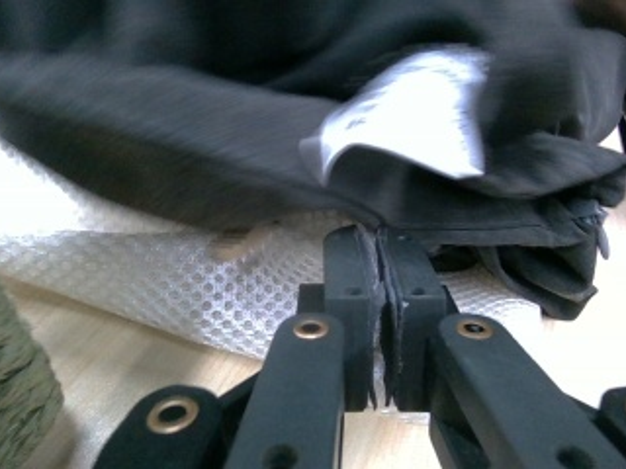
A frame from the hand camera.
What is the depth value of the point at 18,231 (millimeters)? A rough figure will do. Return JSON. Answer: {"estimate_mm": 111}
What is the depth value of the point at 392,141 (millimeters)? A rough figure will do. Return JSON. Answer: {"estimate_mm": 104}
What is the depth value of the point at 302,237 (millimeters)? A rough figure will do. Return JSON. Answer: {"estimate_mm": 124}
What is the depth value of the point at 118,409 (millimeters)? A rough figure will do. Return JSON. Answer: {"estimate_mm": 113}
